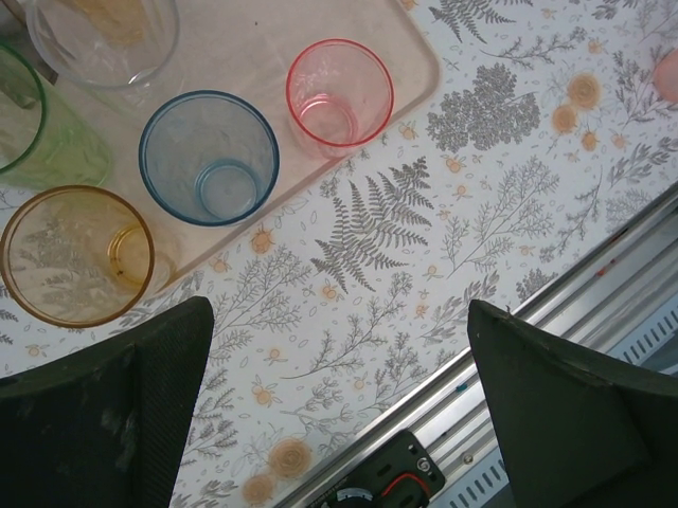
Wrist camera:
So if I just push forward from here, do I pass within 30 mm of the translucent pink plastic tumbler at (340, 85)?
no

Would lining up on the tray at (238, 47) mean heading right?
no

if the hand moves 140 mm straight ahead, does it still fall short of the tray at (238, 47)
yes

